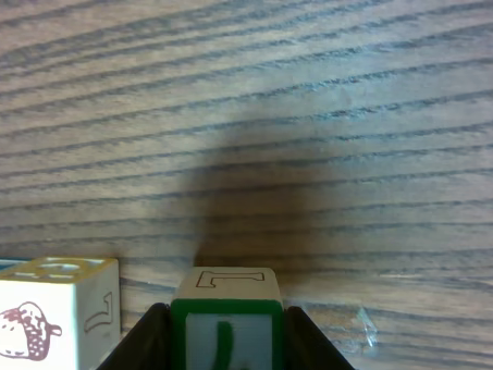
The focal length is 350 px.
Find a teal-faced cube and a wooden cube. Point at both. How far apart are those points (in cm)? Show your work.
Teal-faced cube: pixel (226, 311), depth ≈ 8.3 cm
Wooden cube: pixel (50, 300), depth ≈ 10.0 cm
Gap in the image plane ≈ 5.1 cm
Depth gap = 10.0 − 8.3 = 1.7 cm
Total distance = √(gap in the image plane² + depth gap²) = √(5.1² + 1.7²) = 5.4 cm
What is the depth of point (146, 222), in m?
0.126
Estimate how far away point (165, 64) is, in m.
0.121
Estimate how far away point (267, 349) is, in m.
0.082
